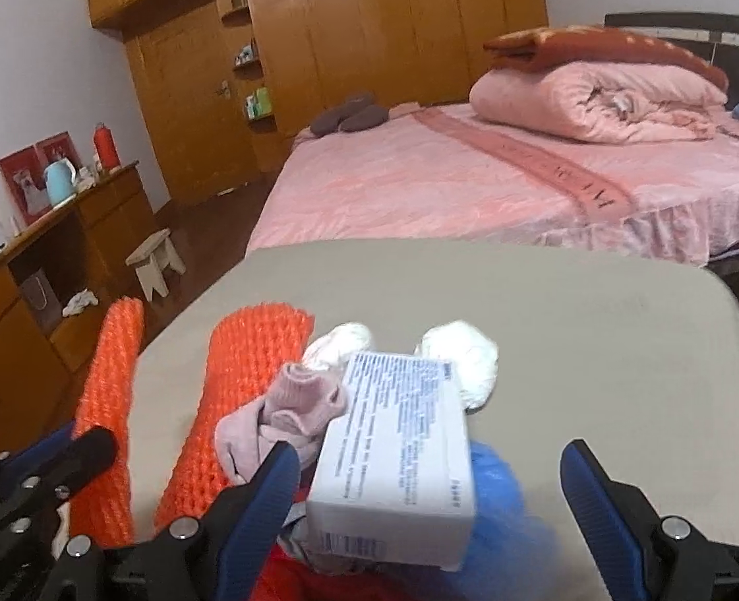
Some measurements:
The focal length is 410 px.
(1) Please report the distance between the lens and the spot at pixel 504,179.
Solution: Somewhere near 29.5 inches.
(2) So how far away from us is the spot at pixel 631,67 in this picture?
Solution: That's 30.7 inches.
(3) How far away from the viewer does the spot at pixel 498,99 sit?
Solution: Maybe 44.2 inches.
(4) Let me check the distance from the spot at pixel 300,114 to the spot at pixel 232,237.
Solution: Best guess: 45.1 inches.
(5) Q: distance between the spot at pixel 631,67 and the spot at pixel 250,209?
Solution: They're about 102.1 inches apart.
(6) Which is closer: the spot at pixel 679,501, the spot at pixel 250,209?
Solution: The spot at pixel 679,501, I think.
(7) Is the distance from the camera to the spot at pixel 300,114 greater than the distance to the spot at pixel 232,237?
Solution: Yes.
